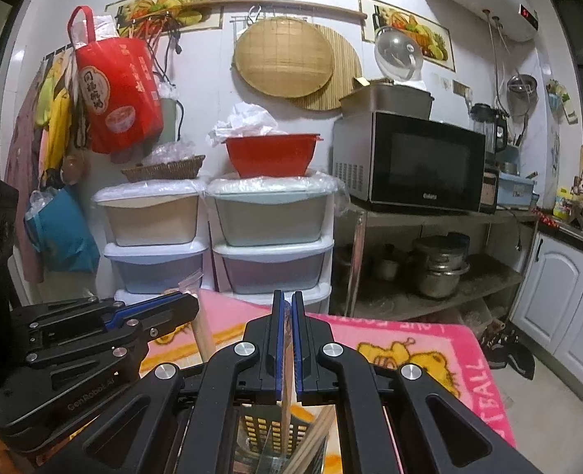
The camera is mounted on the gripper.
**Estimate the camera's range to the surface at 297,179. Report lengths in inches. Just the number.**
24.5

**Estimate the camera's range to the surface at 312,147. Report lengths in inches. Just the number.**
26.8

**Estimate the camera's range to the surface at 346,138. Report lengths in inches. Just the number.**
31.6

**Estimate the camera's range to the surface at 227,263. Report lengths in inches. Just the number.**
28.2

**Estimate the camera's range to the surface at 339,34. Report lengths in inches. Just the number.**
31.0

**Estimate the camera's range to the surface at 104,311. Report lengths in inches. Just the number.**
4.8

